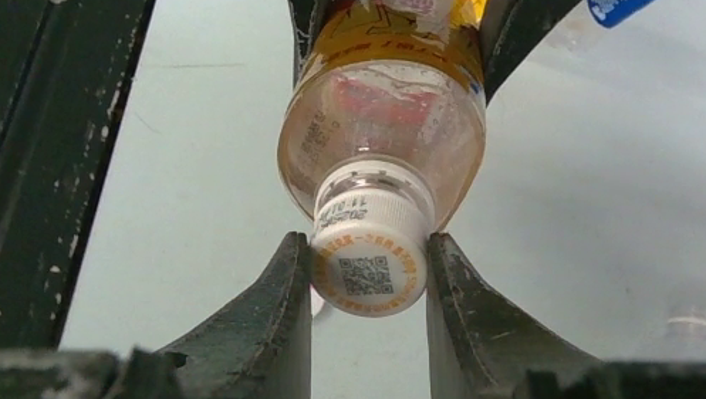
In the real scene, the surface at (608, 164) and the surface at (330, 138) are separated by 0.489 m, point to point.
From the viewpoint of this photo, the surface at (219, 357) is 0.079 m away.
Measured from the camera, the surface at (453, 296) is 0.101 m away.
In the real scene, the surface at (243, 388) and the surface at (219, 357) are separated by 0.015 m, point to point.
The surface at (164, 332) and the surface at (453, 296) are 0.337 m apart.
